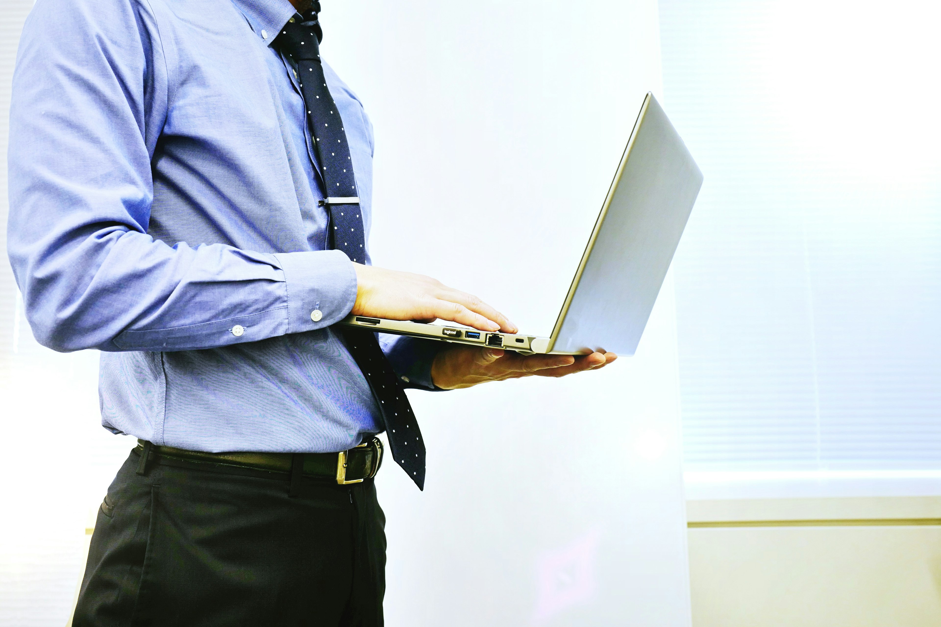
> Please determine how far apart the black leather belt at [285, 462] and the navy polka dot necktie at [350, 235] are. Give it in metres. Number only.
0.265
